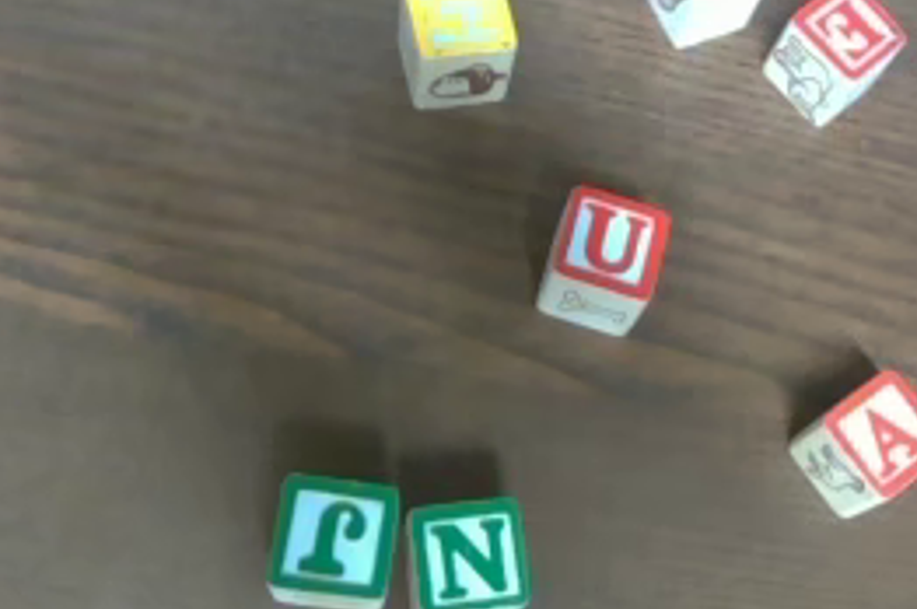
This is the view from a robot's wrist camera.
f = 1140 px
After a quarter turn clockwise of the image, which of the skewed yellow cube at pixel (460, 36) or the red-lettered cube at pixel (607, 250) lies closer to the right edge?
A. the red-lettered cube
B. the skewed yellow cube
B

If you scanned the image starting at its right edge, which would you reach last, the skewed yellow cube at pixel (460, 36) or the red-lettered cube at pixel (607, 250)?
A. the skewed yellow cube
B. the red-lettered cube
A

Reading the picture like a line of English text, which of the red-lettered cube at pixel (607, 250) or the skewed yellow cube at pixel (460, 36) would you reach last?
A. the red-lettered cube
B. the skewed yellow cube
A

